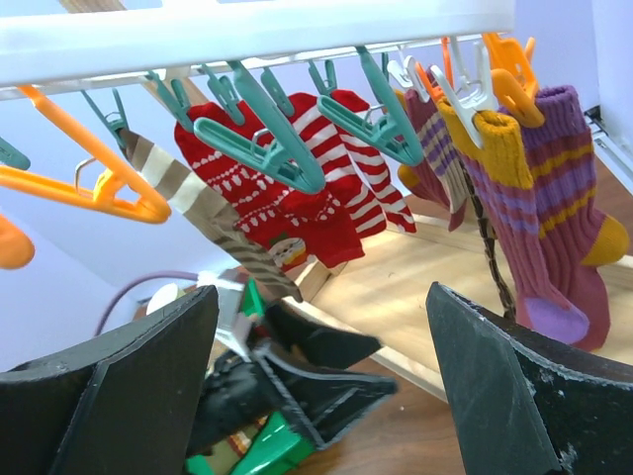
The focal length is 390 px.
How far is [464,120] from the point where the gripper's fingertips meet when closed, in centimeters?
12.9

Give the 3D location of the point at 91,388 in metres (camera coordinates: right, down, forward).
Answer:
(-0.041, 0.026, 0.068)

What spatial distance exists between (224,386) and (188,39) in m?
0.299

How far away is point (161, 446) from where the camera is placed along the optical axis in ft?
0.320

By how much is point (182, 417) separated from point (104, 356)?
4.3cm

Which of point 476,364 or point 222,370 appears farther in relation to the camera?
point 222,370

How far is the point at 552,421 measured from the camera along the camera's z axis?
2.64 inches

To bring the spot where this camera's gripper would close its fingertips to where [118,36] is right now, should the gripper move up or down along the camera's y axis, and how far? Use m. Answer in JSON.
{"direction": "up", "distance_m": 0.083}

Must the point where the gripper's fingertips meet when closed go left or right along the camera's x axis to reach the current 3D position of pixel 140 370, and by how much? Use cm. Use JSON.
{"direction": "left", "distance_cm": 4.0}

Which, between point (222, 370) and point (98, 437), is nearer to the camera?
point (98, 437)

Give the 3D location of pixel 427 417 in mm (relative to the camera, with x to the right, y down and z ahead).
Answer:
(130, 218, 486)

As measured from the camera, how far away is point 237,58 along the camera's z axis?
0.138 m

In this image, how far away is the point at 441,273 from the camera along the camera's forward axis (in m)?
0.609

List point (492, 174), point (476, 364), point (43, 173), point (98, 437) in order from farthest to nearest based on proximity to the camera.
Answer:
point (43, 173) → point (492, 174) → point (476, 364) → point (98, 437)

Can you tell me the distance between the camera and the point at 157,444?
0.314 ft

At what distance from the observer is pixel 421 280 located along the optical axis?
62.0 cm

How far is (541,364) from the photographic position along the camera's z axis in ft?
0.237

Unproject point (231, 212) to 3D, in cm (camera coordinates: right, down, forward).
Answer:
(-10.6, -3.6, 44.6)

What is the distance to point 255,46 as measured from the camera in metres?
0.138

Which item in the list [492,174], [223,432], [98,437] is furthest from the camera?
[223,432]

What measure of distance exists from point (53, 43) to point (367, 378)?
294 mm

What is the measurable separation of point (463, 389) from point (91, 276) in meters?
1.128

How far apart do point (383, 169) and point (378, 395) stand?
0.287 m

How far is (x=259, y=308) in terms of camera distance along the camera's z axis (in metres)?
0.722

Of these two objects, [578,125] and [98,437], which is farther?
[578,125]

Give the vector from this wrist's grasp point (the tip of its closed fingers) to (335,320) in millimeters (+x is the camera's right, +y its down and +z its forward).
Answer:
(19, 100, 453)

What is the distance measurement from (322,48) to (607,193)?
57.9 centimetres
